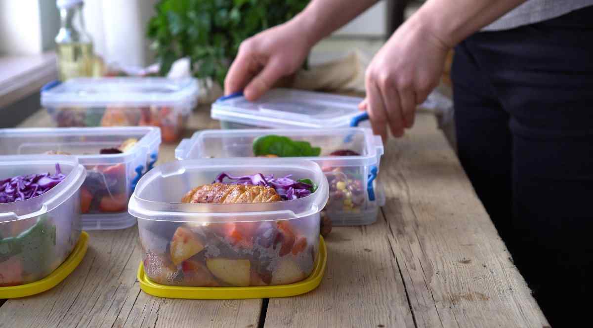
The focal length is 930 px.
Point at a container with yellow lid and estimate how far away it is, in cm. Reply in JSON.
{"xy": [228, 229], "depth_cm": 75.9}
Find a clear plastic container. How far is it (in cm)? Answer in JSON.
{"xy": [337, 168], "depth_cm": 92.4}
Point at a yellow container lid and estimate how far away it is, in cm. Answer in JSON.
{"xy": [236, 291], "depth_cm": 77.8}
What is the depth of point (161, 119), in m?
1.243
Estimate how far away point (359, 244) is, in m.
0.887
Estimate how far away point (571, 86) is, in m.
1.018
